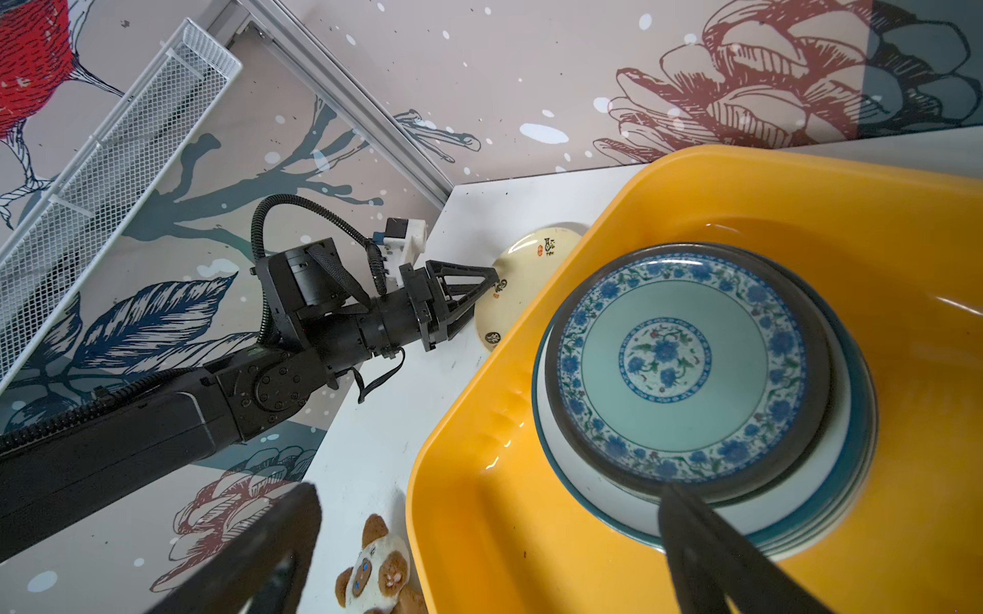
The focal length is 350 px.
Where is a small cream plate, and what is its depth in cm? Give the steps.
Pixel: (527, 265)
Opposite edges: (476, 327), (557, 227)
Apparent size = √((557 - 476)² + (327 - 227)²) = 129 px
Physical size ≈ 14.1 cm
Depth = focal length × physical size / apparent size = 350 × 14.1 / 129 = 38.3 cm
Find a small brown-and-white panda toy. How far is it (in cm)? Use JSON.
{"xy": [370, 585], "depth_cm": 31.1}
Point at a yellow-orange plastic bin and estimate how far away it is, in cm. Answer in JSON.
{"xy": [875, 231], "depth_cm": 19.0}
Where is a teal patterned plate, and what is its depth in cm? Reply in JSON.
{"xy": [687, 356], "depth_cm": 21.4}
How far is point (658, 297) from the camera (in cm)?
24.0
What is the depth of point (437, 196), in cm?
65.3
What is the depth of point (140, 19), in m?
0.390
